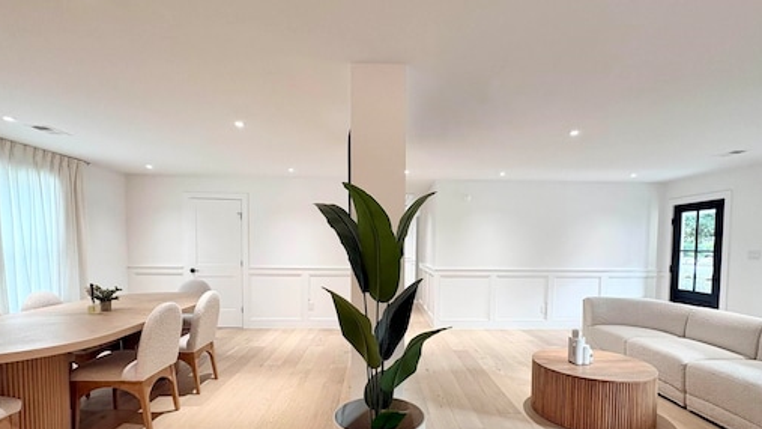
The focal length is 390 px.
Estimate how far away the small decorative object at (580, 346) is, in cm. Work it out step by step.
Opposite edges: (577, 328), (577, 365)
Real size ≈ 28.3 cm
Size in pixels = 365 - 328 = 37 px
Depth = focal length × real size / size in pixels = 390 × 28.3 / 37 = 298.3 cm
